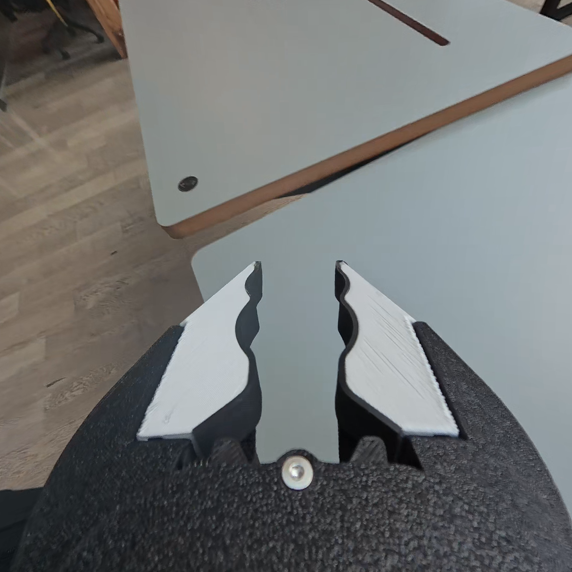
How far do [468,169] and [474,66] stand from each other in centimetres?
20.9

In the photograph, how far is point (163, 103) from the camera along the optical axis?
621 millimetres

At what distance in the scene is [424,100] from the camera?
446 mm

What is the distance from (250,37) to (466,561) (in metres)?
0.905

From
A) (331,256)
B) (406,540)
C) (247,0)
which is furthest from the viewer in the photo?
(247,0)

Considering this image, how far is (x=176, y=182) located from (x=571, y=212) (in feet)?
1.866

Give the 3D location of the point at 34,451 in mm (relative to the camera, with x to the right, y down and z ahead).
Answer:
(-968, 643, 1122)

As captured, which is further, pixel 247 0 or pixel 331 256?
pixel 247 0

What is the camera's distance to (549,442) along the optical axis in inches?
9.38

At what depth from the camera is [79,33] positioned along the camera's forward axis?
10.756 ft

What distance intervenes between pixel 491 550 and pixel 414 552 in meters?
0.012

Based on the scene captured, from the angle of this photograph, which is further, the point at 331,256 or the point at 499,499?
the point at 331,256

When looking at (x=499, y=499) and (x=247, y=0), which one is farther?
(x=247, y=0)

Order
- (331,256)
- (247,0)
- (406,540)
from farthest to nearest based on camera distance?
(247,0) > (331,256) > (406,540)

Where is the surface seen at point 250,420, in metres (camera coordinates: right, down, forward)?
(-0.009, 0.036, 0.073)

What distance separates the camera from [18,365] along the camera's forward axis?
1338 mm

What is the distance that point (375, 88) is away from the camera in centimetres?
48.9

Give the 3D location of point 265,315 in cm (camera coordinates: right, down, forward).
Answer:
(-2.5, 3.9, 36.4)

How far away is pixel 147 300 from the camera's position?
1.349 metres

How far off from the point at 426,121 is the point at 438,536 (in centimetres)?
53.5

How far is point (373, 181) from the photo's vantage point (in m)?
0.433

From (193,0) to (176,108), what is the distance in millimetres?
567

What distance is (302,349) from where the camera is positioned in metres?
0.332
